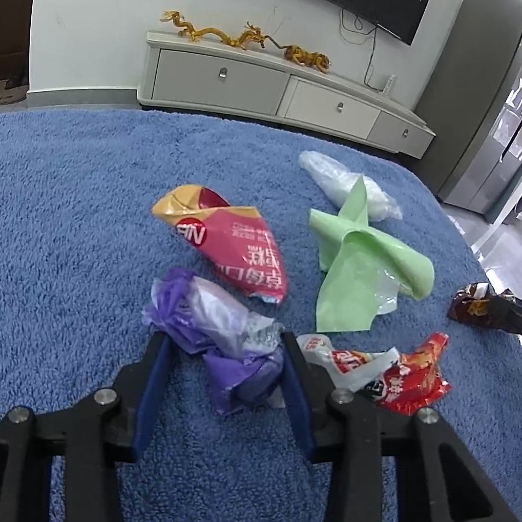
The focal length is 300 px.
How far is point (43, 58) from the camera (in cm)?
100.8
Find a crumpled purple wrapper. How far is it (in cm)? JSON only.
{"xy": [219, 342], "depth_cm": 11.2}
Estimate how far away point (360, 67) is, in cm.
138.4
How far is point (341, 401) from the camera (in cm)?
7.4
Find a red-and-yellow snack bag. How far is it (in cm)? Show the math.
Pixel: (229, 244)
Edge pixels: (178, 186), (287, 287)
Apparent size = sqrt((287 - 178)**2 + (287 - 186)**2) = 149 px
Real size ~ 7.4 cm
Distance = focal length * real size / apparent size = 300 * 7.4 / 149 = 14.9 cm
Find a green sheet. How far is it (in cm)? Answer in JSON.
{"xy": [361, 274], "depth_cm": 15.2}
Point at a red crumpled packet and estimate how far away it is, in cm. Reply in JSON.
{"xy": [395, 371], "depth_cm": 11.7}
